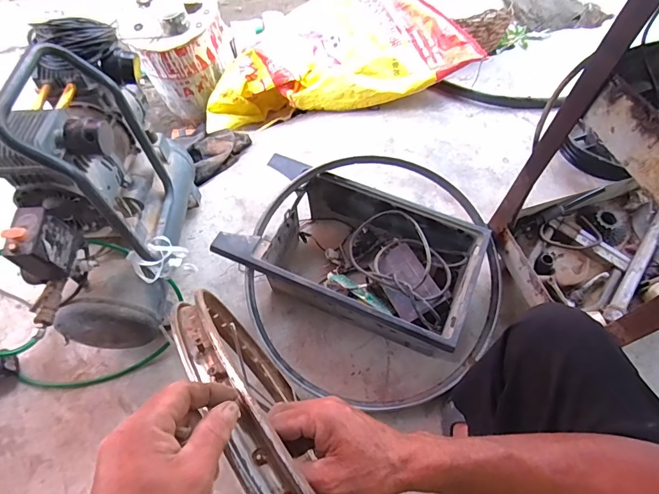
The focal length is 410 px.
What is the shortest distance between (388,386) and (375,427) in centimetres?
51.8

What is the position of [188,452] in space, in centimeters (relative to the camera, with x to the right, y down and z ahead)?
(-9.4, 13.7, 28.0)

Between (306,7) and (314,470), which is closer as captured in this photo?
(314,470)

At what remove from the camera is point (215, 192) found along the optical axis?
111.4 centimetres

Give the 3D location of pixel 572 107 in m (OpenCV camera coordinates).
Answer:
(0.350, -0.201, 0.571)

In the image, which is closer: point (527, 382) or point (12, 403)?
point (527, 382)

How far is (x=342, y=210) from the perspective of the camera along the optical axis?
990mm

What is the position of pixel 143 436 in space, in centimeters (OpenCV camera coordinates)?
(-11.9, 12.2, 27.1)

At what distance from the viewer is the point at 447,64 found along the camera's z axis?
1.214 meters

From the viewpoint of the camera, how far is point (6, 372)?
853mm

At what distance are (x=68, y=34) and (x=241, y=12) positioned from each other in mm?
1473

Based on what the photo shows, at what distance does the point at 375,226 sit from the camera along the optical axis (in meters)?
0.978

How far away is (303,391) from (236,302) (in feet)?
0.838

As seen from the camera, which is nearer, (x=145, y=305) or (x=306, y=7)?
(x=145, y=305)

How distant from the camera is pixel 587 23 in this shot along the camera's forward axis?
1.569 meters

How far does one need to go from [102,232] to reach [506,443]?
2.340 feet

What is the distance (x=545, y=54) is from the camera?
1.375 m

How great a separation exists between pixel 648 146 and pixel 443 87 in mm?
902

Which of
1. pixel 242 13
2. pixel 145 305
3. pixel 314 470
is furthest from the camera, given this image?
pixel 242 13

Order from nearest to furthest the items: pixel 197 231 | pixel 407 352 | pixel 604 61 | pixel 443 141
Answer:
pixel 604 61, pixel 407 352, pixel 197 231, pixel 443 141

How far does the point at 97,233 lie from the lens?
2.439ft

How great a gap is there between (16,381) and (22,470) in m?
0.174

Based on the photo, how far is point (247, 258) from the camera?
81.0 cm
